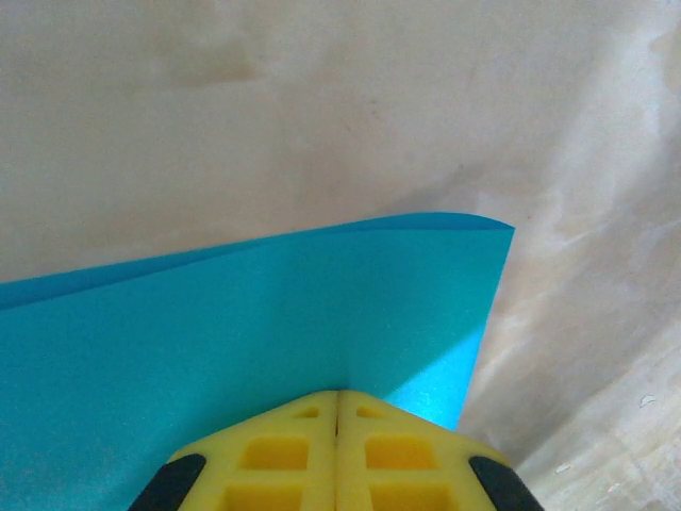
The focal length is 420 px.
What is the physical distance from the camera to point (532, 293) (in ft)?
0.36

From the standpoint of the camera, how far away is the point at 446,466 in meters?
0.06

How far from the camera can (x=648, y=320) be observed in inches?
5.89

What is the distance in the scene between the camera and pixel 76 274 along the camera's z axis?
0.06m

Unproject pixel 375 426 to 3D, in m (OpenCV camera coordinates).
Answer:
(0.007, 0.029, 0.073)

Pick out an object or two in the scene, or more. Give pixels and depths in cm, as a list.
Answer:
- paper (214,330): 6.9 cm

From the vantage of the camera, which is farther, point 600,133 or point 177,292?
point 600,133

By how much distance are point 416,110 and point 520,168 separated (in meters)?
0.03

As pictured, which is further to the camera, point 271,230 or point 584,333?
point 584,333

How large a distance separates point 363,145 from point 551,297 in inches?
3.03

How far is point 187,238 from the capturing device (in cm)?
6.2

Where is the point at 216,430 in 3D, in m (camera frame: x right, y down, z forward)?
(-0.022, 0.033, 0.079)

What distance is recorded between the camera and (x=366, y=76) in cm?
6.4

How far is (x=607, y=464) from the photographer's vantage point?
0.662ft

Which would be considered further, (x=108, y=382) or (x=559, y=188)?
(x=559, y=188)

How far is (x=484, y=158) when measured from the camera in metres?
0.08

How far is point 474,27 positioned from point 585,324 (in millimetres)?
101

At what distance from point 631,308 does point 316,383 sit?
11.7 centimetres
